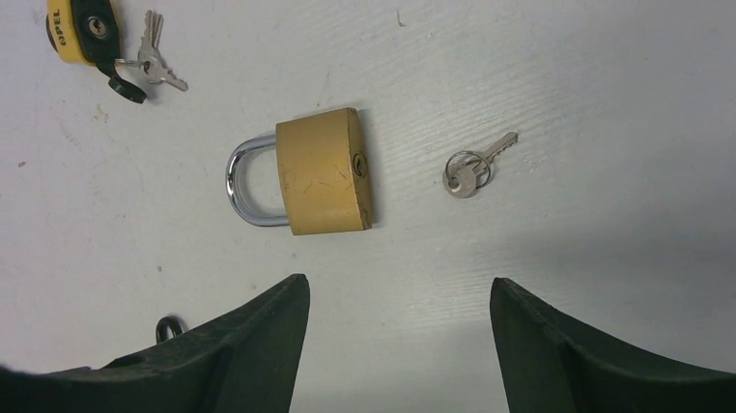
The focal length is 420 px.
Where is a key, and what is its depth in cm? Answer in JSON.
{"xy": [157, 71], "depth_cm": 28.5}
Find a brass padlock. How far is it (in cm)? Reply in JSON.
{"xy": [317, 140], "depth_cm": 22.6}
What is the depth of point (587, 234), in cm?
19.8
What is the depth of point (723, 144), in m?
0.172
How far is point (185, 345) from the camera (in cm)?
8.3
